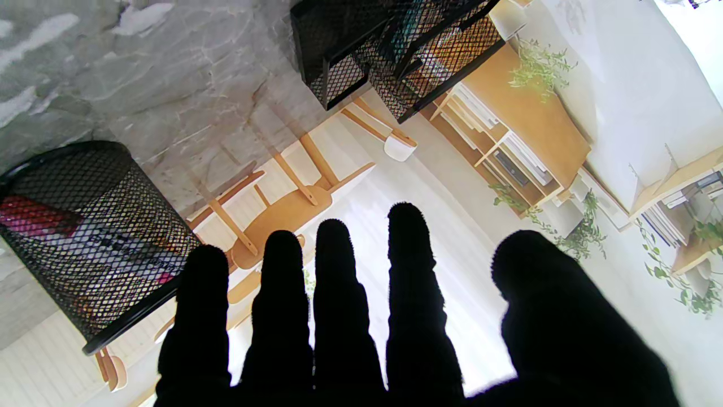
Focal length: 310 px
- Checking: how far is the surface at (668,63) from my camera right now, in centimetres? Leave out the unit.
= 63.2
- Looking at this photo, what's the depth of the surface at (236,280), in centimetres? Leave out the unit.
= 45.5
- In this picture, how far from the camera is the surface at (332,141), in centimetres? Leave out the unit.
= 51.8
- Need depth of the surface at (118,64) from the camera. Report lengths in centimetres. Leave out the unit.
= 14.4
